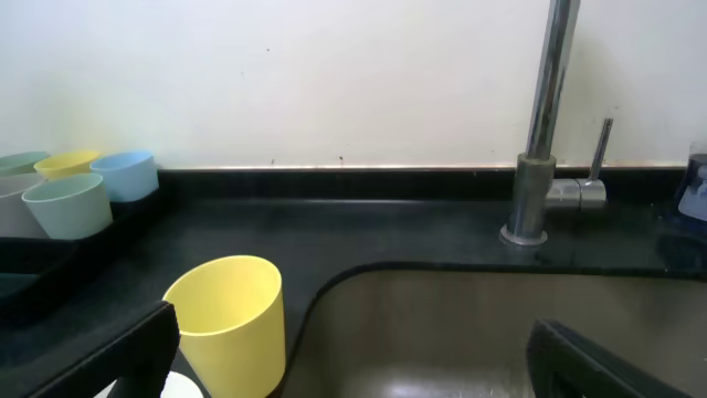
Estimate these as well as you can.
Laterally, the tap at (542, 144) lies away from the gripper tips by 18.2 cm to the right.
To be level with the tap at (542, 144), the gripper must still advance 27.3 cm.
